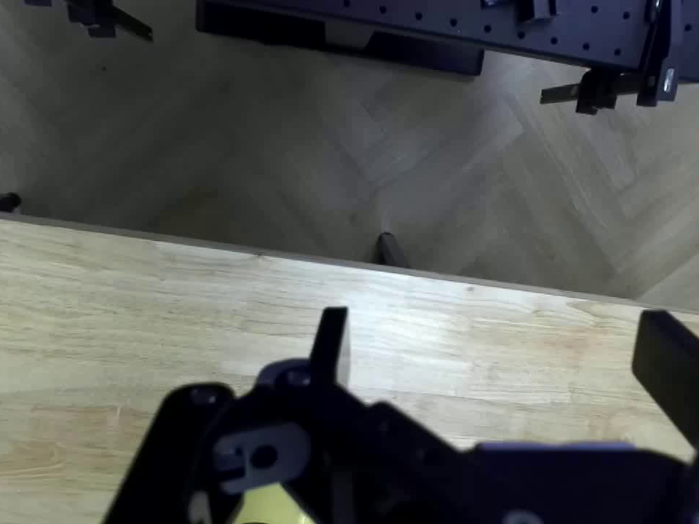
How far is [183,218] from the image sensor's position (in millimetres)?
1248

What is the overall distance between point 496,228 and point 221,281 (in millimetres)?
859

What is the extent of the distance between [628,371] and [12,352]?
68.3 centimetres

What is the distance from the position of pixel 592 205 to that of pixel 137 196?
106.4cm

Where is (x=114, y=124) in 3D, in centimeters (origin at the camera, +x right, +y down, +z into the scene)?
(-50.0, -29.5, 119.7)

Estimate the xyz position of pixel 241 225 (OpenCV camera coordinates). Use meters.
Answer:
(-0.246, -0.084, 1.255)

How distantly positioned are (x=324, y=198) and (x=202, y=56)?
1.290ft

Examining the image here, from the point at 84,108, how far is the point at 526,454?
1.294 m

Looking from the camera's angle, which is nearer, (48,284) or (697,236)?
(48,284)

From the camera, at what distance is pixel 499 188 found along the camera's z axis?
124.7cm

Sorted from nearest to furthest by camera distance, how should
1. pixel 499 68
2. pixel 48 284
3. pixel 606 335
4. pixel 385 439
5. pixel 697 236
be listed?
pixel 385 439
pixel 48 284
pixel 606 335
pixel 499 68
pixel 697 236

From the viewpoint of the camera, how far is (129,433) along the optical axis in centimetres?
61.0

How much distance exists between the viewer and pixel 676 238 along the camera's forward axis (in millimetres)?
1295

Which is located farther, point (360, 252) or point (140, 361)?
point (360, 252)

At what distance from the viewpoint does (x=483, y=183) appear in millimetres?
1245

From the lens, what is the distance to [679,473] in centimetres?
8.0

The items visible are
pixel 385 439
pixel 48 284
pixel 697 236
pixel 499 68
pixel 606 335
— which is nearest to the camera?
pixel 385 439

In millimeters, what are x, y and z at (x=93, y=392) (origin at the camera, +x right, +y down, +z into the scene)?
(-271, 140, 595)

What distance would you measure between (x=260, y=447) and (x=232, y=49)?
1.187 m

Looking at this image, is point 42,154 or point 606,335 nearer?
point 606,335

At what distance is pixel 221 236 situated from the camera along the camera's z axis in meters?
1.259

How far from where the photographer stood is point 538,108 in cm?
121.1

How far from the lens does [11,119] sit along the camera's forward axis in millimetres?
1188
